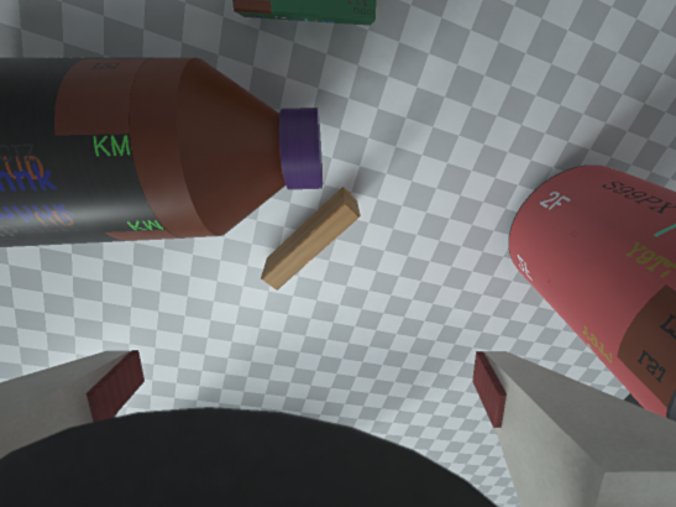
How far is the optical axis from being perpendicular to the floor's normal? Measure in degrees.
60

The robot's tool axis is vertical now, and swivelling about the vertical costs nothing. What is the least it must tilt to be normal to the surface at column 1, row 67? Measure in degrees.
68

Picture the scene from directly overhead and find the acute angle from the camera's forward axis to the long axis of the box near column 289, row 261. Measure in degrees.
48

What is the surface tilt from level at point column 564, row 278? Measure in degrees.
90

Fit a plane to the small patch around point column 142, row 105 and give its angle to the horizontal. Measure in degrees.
38

